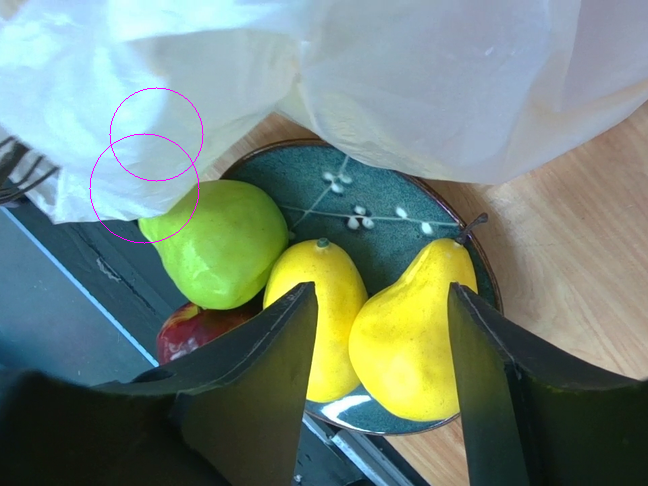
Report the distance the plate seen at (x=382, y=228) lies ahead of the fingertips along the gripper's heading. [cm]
8.7cm
